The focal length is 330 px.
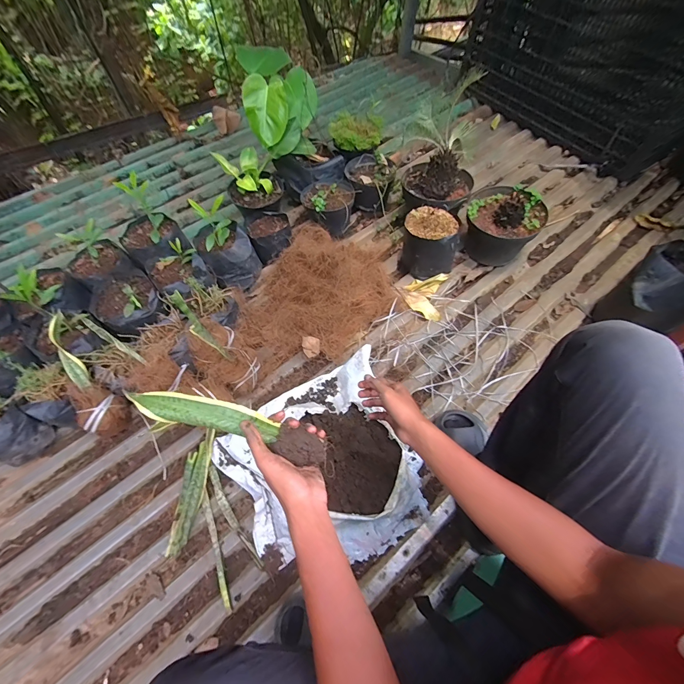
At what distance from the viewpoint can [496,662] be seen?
1.665 feet

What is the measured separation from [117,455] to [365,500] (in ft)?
1.915

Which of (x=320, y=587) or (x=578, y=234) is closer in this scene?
(x=320, y=587)

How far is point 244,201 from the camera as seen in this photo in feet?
3.350

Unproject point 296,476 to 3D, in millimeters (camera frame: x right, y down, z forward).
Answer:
(-54, 160, 388)

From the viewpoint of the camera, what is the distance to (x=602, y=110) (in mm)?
1219

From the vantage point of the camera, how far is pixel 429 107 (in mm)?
937

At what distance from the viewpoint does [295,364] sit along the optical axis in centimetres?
86.3

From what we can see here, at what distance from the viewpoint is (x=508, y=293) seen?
958 millimetres

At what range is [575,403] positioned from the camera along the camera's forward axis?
389 millimetres

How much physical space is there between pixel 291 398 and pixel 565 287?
34.13 inches

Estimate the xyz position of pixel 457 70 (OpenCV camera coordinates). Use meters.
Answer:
(0.545, -1.284, 1.545)

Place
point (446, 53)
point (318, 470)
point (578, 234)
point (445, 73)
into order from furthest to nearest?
point (446, 53)
point (445, 73)
point (578, 234)
point (318, 470)

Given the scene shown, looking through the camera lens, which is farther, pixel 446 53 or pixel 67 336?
pixel 446 53

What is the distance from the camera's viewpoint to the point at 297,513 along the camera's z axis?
0.370 metres

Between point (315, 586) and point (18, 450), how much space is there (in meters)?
0.782

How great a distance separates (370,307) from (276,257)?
13.15 inches

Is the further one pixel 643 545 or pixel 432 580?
pixel 432 580

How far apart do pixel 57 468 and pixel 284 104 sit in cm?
107.7

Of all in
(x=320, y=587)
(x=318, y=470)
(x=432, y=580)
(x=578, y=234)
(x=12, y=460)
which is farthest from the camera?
(x=578, y=234)

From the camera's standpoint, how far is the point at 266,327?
887mm

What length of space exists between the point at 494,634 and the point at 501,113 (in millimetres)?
1869

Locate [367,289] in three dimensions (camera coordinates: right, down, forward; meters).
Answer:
(0.071, -0.144, 0.900)
